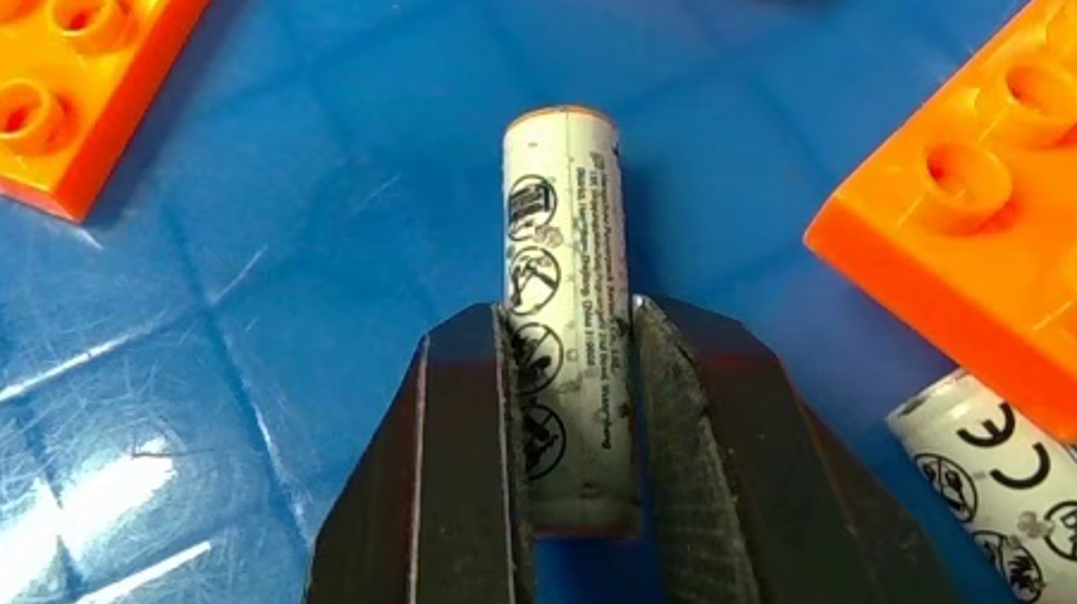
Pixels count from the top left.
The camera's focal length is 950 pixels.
width of the small silver-grey cylindrical battery @ (564, 211) (centimetres): 1.2
viewer distance to the small silver-grey cylindrical battery @ (564, 211) (centimetres): 10.2
